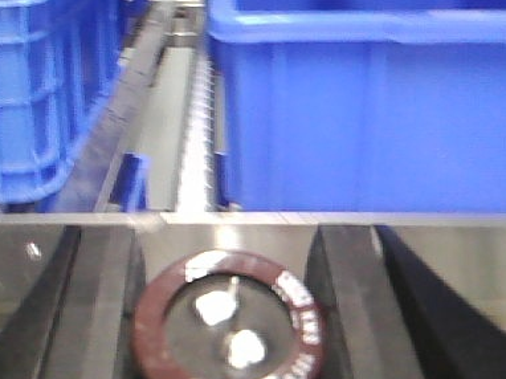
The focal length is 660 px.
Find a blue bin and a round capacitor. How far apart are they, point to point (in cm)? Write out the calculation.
Blue bin: at (403, 77), depth ≈ 45.0 cm
Round capacitor: at (229, 329), depth ≈ 9.4 cm
Difference in the image plane ≈ 12.9 cm
Depth difference = 45.0 - 9.4 = 35.6 cm
Total distance = sqrt(difference in the image plane^2 + depth difference^2) = sqrt(12.9^2 + 35.6^2) = 37.9 cm
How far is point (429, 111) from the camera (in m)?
0.461
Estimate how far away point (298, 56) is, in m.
0.443
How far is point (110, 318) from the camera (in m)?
0.088
